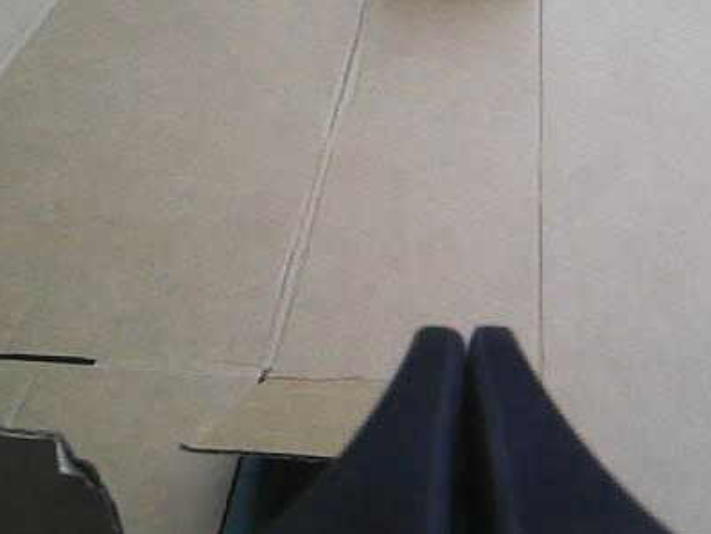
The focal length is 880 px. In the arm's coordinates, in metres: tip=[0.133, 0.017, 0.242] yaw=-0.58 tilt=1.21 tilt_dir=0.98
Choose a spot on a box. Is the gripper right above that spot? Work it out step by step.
Box: at (421, 126)
Going straight down, the gripper lands: below the picture
Gap right in the picture ≈ -0.014 m
Gap up in the picture ≈ 0.261 m
Picture right, in the arm's axes = (cos(yaw), sin(yaw)) = (cos(-0.58), sin(-0.58)) = (0.836, -0.548)
Picture up, in the arm's axes = (-sin(yaw), cos(yaw)) = (0.548, 0.836)
Move = gap right × picture right + gap up × picture up = -0.014 × (0.836, -0.548) + 0.261 × (0.548, 0.836) = (0.131, 0.226) m
Target = tip + move = (0.133, 0.017) + (0.131, 0.226) = (0.264, 0.243) m
Distance to move = √(0.131² + 0.226²) = 0.261 m
Lined up (within 0.02 m)? 0.261 ≥ 0.02, so no
